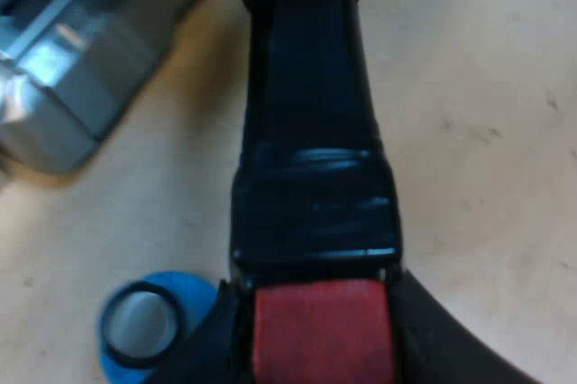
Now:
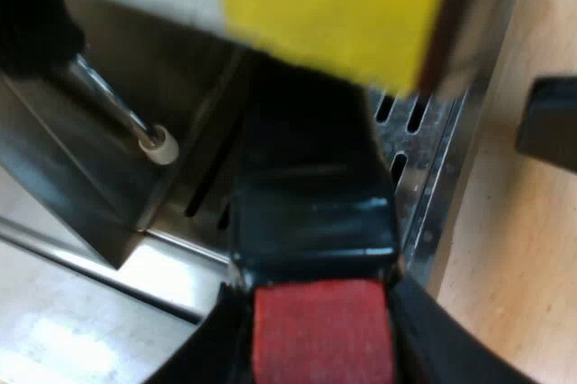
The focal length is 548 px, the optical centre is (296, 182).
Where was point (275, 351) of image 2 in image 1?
moved
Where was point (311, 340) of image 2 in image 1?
moved
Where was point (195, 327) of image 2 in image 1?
on the gripper
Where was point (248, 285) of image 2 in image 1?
moved
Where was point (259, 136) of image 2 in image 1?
moved
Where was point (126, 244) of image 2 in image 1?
out of view
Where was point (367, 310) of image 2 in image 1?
moved
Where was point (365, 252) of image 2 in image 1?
moved
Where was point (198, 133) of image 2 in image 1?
out of view
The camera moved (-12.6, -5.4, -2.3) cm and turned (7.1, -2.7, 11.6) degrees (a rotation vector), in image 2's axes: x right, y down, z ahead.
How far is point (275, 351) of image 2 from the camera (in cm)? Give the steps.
Match in image 1: it moved, so can't triangulate
Depth by eye: about 8.5 cm
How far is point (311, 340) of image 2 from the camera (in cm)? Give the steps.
Match in image 1: it moved, so can't triangulate
Depth by eye: about 8.6 cm
